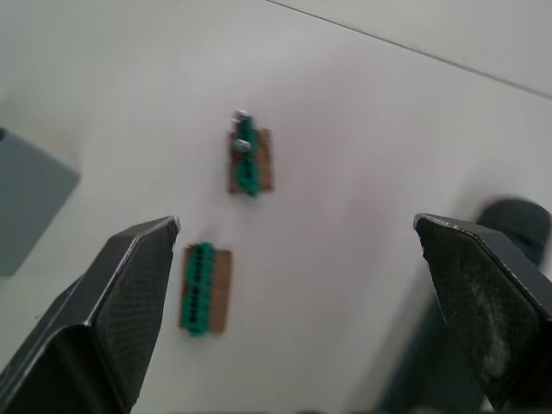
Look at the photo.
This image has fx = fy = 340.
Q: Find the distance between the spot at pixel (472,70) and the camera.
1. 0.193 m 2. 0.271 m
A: 1
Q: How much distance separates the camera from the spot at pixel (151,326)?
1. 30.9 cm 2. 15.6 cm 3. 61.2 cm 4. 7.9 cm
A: 4
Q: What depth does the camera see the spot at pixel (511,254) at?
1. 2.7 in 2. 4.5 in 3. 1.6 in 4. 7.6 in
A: 1
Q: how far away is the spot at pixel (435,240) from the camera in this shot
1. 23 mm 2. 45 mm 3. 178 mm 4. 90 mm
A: 4
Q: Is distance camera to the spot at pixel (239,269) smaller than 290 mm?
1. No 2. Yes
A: 2
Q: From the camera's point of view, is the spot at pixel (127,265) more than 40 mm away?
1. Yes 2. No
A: 1
